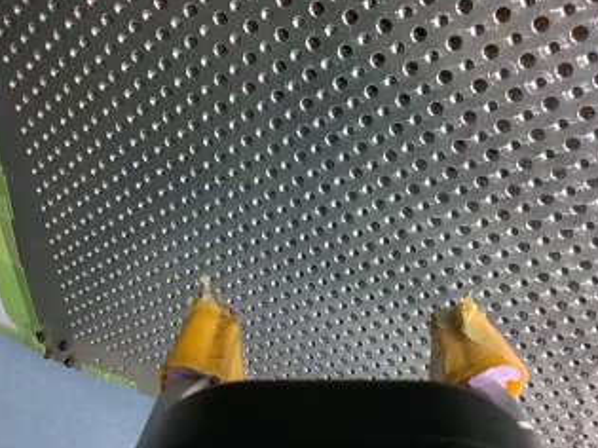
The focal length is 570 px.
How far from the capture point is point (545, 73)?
1.004ft

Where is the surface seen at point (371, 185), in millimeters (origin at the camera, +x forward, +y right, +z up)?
(388, 49, 27)

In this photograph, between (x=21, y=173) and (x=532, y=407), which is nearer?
(x=532, y=407)

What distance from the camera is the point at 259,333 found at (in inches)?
20.82

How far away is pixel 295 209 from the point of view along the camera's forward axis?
424mm

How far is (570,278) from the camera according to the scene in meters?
0.376

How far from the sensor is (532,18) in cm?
29.3

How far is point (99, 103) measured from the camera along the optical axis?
428mm

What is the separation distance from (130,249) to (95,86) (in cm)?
15.6

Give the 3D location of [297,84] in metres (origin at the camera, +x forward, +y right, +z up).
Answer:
(0.367, -0.001, 0.089)

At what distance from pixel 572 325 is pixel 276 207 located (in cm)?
23.1

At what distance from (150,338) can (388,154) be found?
1.136ft

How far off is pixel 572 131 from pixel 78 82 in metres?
0.334

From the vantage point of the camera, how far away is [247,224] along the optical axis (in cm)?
45.0

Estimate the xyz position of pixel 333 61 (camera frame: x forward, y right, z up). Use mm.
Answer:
(346, 21, 98)

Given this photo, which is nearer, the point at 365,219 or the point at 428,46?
the point at 428,46

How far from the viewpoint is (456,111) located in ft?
1.102

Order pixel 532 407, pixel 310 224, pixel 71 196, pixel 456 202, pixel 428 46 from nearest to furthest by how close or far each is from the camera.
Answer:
1. pixel 428 46
2. pixel 456 202
3. pixel 310 224
4. pixel 532 407
5. pixel 71 196

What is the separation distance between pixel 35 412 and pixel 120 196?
0.487 metres

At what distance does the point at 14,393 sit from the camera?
0.798 m

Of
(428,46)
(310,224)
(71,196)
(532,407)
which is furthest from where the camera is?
(71,196)

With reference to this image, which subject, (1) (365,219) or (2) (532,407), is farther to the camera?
(2) (532,407)

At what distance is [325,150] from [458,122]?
90 millimetres
